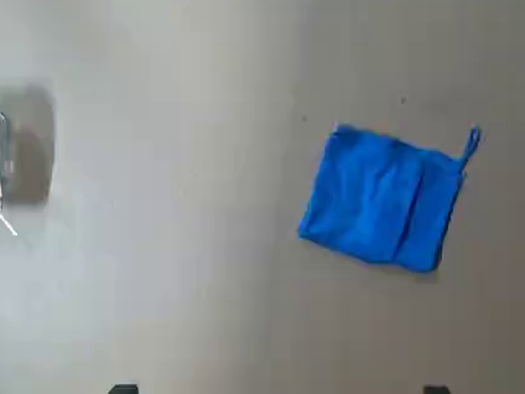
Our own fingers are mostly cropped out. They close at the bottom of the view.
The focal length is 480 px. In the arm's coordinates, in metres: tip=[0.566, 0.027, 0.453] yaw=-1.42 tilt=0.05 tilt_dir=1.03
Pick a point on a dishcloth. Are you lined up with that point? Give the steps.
Dishcloth: at (384, 196)
Spot straight below the gripper: (320, 238)
Offset right in the picture ≈ 0.079 m
Offset up in the picture ≈ 0.051 m
Picture right, in the arm's axes = (cos(yaw), sin(yaw)) = (cos(-1.42), sin(-1.42)) = (0.150, -0.989)
Picture up, in the arm's axes = (-sin(yaw), cos(yaw)) = (0.989, 0.150)
Move = offset right × picture right + offset up × picture up = 0.079 × (0.150, -0.989) + 0.051 × (0.989, 0.150) = (0.062, -0.070) m
New position = tip + move = (0.566, 0.027) + (0.062, -0.070) = (0.628, -0.043) m
Distance to move = √(0.062² + (-0.070)²) = 0.094 m
Lined up (within 0.02 m)? 0.094 ≥ 0.02, so no
